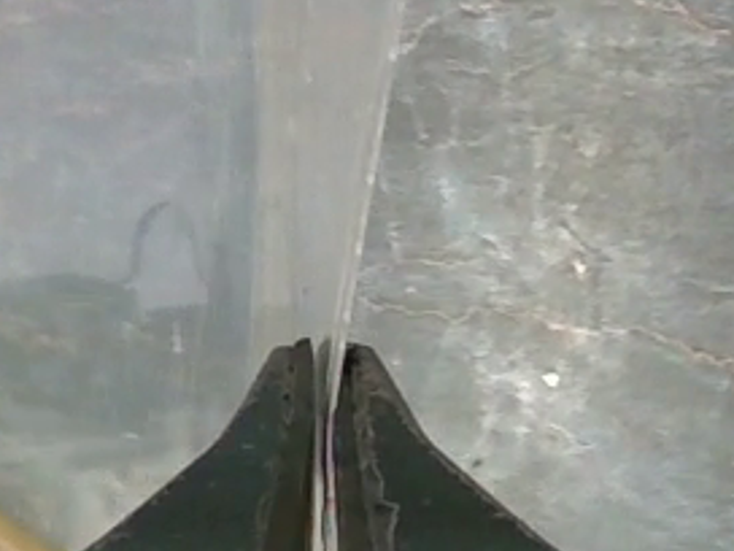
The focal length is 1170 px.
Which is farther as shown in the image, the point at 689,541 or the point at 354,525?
the point at 689,541

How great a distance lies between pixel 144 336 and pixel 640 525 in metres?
0.136

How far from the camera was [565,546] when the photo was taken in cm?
24.5

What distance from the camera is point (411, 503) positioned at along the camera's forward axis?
0.305ft

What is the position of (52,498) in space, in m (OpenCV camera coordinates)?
(-0.090, 0.064, 0.333)

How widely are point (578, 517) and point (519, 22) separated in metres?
0.101

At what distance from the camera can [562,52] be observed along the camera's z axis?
22.9 cm

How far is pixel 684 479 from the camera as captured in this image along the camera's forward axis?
22.8cm

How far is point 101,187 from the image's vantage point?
304mm

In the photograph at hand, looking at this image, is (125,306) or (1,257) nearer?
(125,306)

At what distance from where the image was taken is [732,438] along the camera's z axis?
0.728 feet

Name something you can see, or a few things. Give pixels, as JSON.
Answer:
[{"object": "clear sheet", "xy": [117, 49]}]

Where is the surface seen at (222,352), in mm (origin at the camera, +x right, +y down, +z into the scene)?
(-36, 19, 290)

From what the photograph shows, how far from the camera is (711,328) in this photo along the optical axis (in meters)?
0.221

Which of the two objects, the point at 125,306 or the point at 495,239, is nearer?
the point at 495,239

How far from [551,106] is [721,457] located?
0.075 m

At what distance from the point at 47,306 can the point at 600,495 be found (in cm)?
16.5

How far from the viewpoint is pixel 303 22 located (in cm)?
26.2
